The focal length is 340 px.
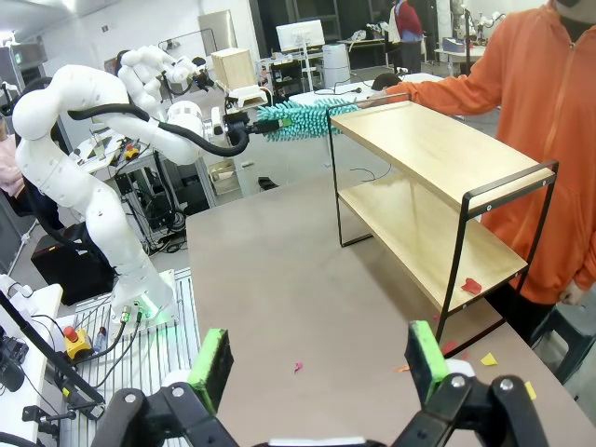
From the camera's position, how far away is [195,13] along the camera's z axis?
199.95 inches

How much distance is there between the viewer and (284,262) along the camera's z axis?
85.0cm

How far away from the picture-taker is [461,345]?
0.563 metres

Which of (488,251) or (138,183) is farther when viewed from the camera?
(138,183)

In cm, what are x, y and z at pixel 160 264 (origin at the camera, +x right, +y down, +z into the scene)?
(-98.5, 24.2, 231.4)

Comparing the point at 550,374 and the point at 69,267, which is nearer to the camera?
the point at 550,374

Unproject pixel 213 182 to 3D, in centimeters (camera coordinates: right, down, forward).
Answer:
(-74.4, -43.0, 296.6)

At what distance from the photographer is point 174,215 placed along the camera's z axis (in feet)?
7.714

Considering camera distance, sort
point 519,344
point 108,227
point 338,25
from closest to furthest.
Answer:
point 519,344 < point 108,227 < point 338,25

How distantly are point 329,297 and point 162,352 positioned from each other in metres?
0.489

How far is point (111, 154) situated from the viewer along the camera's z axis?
218.4 cm

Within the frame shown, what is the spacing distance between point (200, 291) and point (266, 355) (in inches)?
10.59

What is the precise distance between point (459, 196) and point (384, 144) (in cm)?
18.3

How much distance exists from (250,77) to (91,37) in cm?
437.8

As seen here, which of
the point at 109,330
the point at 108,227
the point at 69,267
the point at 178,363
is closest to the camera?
the point at 108,227

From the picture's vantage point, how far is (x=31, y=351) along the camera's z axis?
723 mm

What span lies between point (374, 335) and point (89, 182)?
0.742 metres

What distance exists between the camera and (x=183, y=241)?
248.1cm

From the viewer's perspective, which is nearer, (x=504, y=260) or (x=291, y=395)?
(x=504, y=260)

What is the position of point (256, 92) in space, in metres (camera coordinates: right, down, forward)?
(-0.269, -0.936, 2.150)

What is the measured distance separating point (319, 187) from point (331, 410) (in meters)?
0.747

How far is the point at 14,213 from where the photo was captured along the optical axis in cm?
286.4

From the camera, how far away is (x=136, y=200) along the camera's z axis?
88.24 inches
